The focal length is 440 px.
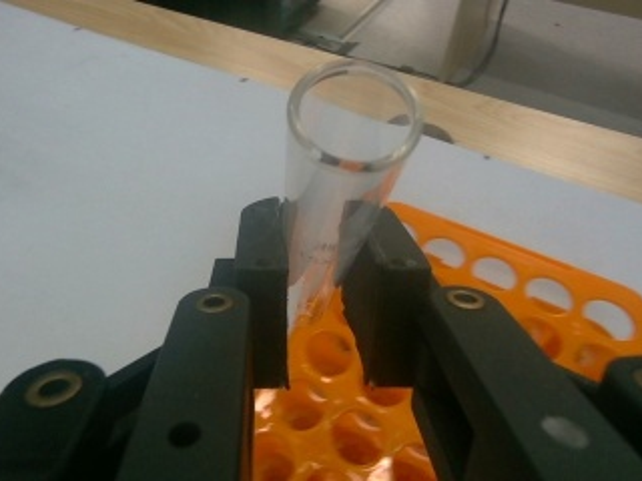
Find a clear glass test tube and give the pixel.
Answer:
(340,191)

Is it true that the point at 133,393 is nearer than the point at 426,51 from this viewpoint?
Yes

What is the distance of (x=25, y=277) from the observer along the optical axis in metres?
0.238

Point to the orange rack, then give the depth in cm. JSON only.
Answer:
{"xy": [540, 291], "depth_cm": 19.3}

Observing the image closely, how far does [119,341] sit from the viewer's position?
0.714 feet

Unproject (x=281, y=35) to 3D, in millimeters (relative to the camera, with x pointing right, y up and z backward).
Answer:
(-150, 775, -1632)

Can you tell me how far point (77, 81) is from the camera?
0.357 m

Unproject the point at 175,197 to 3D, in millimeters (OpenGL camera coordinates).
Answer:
(-96, 28, -279)

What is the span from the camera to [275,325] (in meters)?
0.081

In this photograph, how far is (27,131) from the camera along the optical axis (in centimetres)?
31.5

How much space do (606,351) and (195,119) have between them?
0.954 feet

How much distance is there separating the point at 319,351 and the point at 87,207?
0.194 meters

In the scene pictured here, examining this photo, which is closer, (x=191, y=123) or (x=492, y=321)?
(x=492, y=321)

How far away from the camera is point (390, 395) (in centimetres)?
16.0

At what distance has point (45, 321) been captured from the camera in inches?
8.74

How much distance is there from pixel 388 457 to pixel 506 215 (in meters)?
0.184

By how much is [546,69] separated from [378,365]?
180.6 centimetres

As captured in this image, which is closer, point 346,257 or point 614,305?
point 346,257

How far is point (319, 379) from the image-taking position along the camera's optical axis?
162 millimetres
